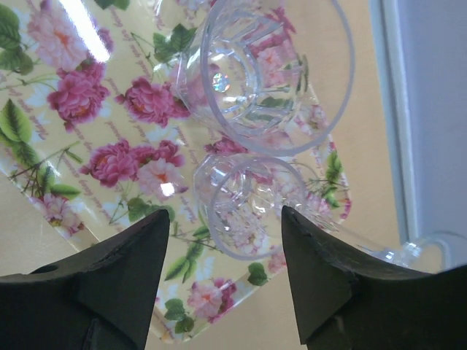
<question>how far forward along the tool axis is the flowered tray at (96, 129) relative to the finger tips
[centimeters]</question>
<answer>around 7 centimeters</answer>
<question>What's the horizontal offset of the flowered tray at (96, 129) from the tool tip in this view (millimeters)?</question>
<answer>86 millimeters to the left</answer>
